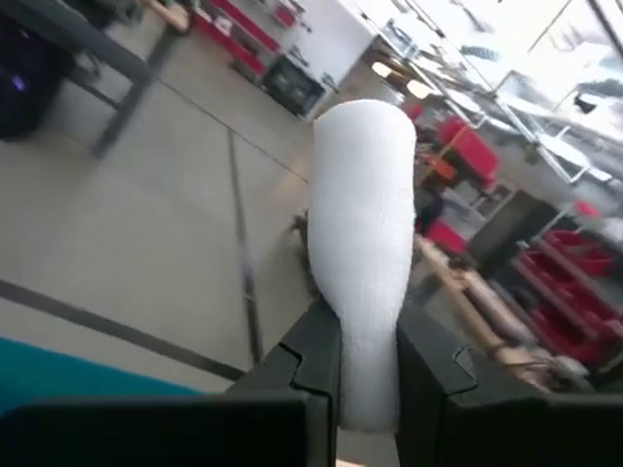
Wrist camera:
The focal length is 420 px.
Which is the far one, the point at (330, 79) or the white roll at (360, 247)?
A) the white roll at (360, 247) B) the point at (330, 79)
B
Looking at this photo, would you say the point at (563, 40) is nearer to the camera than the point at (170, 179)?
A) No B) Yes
A
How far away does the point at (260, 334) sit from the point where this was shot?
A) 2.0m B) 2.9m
A
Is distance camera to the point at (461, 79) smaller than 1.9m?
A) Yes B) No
B
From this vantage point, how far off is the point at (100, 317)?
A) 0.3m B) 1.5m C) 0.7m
B
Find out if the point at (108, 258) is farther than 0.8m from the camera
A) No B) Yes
B
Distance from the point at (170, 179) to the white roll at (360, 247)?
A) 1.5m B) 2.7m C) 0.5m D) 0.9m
B
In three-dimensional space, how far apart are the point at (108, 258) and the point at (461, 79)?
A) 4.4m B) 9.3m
A
